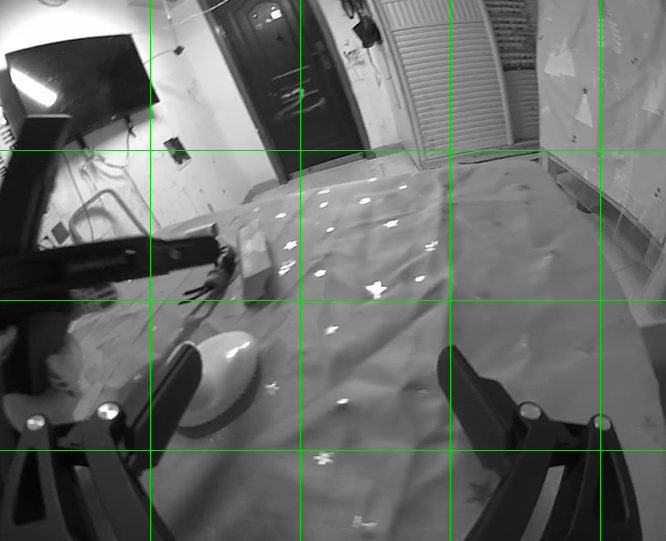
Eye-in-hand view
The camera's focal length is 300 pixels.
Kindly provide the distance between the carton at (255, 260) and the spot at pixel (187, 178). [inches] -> Roughly 73 inches.
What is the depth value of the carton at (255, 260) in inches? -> Roughly 9 inches.
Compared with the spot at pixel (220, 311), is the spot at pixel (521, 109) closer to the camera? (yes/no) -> No.
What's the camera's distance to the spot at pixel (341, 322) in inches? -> Roughly 7 inches.
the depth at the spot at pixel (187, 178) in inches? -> Roughly 69 inches.
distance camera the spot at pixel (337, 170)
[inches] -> Roughly 98 inches.
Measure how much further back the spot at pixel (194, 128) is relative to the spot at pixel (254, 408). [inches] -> Roughly 68 inches.
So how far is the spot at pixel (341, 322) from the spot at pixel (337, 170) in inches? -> Roughly 98 inches.
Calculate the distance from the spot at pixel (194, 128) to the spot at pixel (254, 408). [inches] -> Roughly 91 inches.
